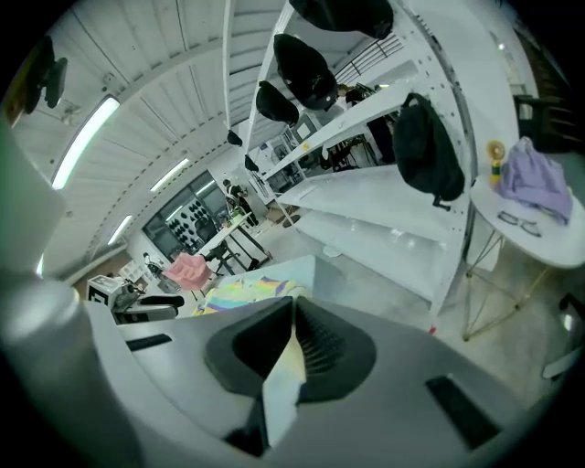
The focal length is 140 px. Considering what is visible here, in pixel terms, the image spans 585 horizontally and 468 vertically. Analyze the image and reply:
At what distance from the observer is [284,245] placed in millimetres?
2178

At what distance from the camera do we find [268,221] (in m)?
3.799

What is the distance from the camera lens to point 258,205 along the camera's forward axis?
473.9cm

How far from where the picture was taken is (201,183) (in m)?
4.408

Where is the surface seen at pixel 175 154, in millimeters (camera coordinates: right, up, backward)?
(-2747, 1757, -2393)

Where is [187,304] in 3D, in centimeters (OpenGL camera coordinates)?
(-226.1, -159.9, -233.5)

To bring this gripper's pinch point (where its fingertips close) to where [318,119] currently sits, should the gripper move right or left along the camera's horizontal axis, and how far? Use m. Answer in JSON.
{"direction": "right", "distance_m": 0.155}

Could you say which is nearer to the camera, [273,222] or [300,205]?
[300,205]

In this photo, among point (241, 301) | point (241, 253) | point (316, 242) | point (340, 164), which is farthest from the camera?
point (241, 253)

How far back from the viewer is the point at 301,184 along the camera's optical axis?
1.918 metres

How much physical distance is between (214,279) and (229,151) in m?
4.222

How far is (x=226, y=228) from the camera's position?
184.1 centimetres

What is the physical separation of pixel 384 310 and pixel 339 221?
3.272 ft

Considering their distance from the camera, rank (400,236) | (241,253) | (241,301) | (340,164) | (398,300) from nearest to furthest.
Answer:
(241,301) < (398,300) < (400,236) < (340,164) < (241,253)

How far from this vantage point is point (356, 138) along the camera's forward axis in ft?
7.781

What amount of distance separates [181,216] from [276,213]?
3814mm

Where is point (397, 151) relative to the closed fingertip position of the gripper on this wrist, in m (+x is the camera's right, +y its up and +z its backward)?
(0.241, 0.232, -0.137)

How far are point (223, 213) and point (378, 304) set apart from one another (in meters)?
5.348

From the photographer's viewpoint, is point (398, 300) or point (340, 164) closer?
point (398, 300)

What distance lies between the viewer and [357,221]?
4.335 ft

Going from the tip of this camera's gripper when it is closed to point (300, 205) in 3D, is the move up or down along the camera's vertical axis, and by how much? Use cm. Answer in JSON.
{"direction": "up", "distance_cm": 29.0}

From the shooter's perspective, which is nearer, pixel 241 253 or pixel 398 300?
pixel 398 300

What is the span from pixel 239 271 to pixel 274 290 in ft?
7.002

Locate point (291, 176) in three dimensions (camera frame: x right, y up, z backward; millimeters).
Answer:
(-83, 2088, -5184)

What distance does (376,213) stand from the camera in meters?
0.568

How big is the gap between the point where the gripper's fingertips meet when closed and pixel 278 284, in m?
0.380

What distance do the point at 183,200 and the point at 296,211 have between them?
14.264 ft
